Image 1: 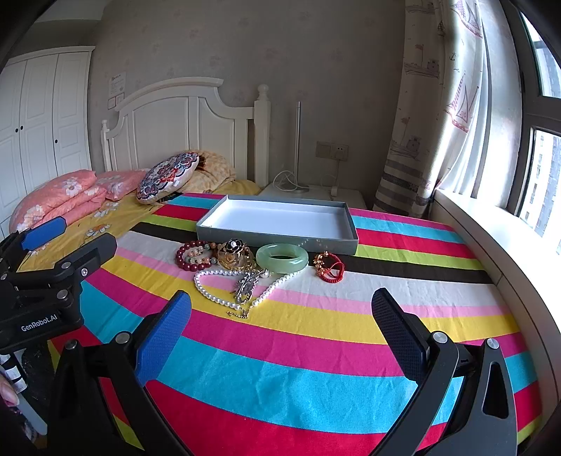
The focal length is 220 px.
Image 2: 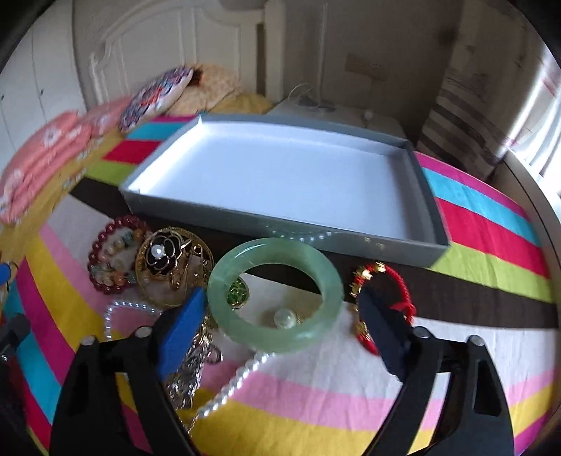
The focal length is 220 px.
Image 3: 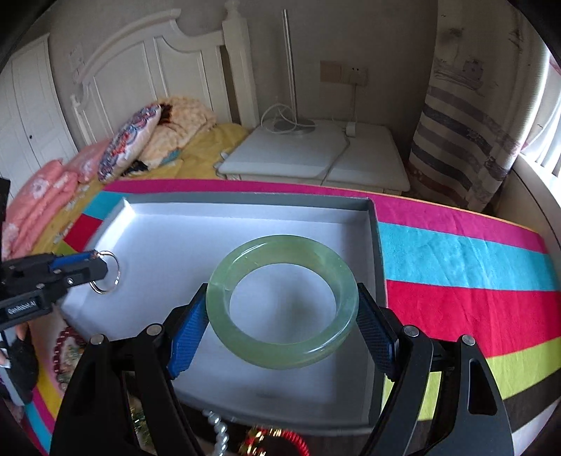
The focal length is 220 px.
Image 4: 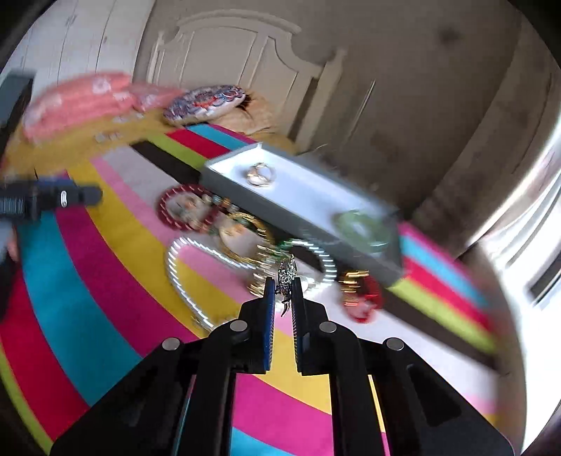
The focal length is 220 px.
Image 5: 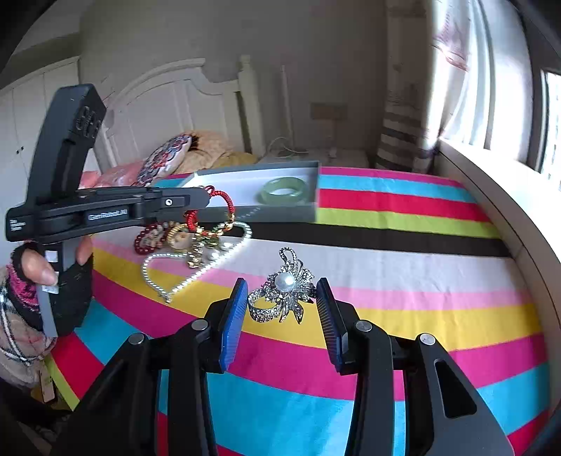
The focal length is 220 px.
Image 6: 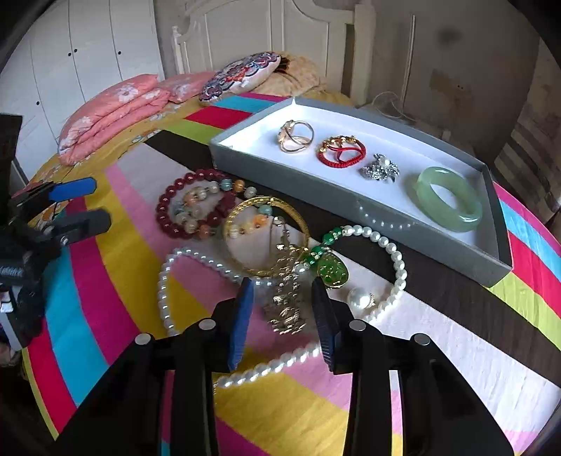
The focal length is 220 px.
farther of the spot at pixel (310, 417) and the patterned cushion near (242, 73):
The patterned cushion near (242, 73)
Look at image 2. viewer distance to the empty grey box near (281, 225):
147 mm
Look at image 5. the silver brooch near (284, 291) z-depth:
116 mm
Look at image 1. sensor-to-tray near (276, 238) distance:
363 mm
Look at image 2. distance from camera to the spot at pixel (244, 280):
147 mm
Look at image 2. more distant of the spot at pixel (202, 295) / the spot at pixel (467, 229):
The spot at pixel (467, 229)
